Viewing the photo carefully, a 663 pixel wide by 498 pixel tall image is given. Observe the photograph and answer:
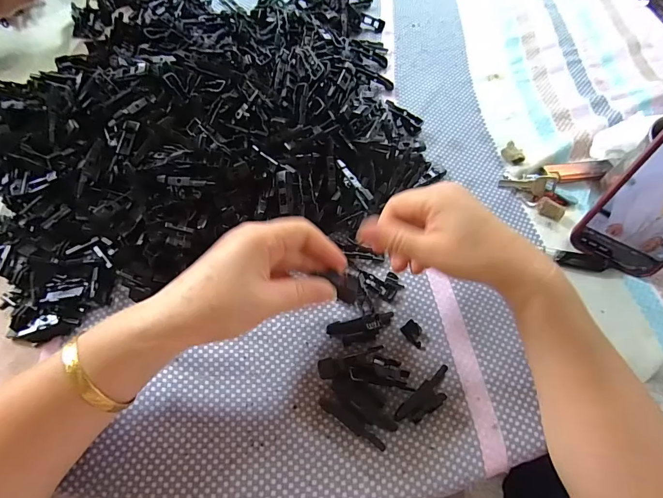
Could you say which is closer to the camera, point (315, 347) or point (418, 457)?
point (418, 457)

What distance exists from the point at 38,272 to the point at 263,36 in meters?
0.323

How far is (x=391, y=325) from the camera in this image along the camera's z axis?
12.51 inches

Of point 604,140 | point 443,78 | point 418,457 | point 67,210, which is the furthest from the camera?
point 443,78

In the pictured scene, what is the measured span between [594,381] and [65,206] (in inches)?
17.27

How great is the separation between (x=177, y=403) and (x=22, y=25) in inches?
22.21

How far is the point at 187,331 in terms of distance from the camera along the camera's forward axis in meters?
0.209

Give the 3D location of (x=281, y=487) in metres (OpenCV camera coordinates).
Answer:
(-0.034, 0.162, 0.258)

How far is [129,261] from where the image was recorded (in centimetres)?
31.6

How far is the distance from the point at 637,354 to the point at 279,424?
0.303 meters

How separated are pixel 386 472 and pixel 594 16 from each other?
733mm

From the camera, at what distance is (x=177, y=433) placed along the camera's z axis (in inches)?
10.69

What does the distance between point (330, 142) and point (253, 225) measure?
15.8cm

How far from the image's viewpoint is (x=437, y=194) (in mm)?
255

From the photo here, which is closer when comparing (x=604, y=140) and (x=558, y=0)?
(x=604, y=140)

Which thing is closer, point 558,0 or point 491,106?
point 491,106

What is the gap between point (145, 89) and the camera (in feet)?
1.198

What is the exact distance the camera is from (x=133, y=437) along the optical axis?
268 mm

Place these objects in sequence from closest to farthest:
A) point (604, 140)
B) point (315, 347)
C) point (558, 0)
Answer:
point (315, 347), point (604, 140), point (558, 0)

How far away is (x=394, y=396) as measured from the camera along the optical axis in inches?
11.44

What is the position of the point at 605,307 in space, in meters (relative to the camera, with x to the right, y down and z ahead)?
(0.243, 0.052, 0.335)

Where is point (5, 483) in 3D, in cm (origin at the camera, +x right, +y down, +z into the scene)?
(-18.1, 13.0, 20.9)

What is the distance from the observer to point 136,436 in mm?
269
